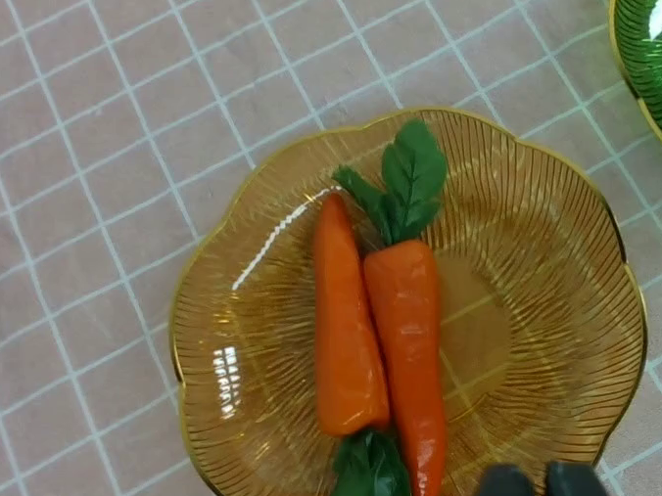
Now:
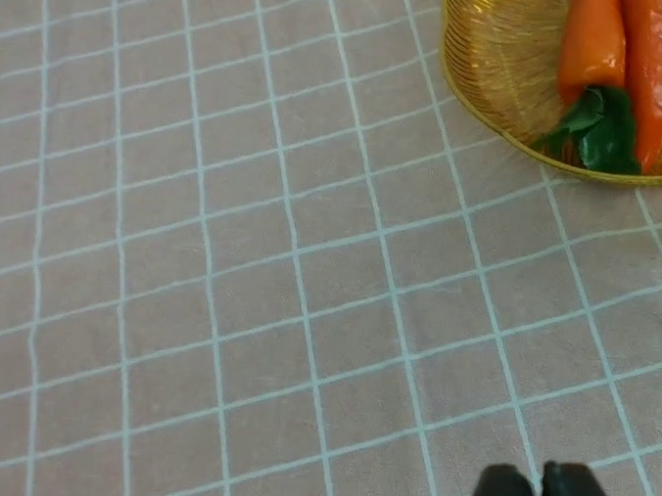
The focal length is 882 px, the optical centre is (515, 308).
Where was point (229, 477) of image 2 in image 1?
out of view
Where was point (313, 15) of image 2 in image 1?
[39, 352]
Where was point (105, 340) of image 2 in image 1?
out of view
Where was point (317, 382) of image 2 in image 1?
out of view
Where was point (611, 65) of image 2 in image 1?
[370, 407]
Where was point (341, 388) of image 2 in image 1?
out of view
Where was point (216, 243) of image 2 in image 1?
out of view
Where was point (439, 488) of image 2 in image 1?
out of view
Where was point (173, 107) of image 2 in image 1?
out of view
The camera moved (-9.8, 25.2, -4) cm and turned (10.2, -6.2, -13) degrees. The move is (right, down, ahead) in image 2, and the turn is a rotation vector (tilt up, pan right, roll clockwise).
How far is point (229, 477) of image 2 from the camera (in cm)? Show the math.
In image 1: out of view, so can't triangulate
Depth by eye ≈ 42.8 cm
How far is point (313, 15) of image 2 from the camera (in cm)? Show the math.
In image 1: (39, 352)
Lens distortion: small
With the camera's turn undone = (39, 352) rotated by (-10.2, 6.2, 13) degrees = (135, 410)
Disparity in y = 410 - 15 = 395 px
Pixels from centre = 410 - 308 = 102 px
Depth = (focal length × move down - pixels from centre × move ahead) / disparity = (882 × 25.2 - 102 × (-4)) / 395 = (22226.4 - (-408)) / 395 = 22634.4 / 395 = 57.3 cm
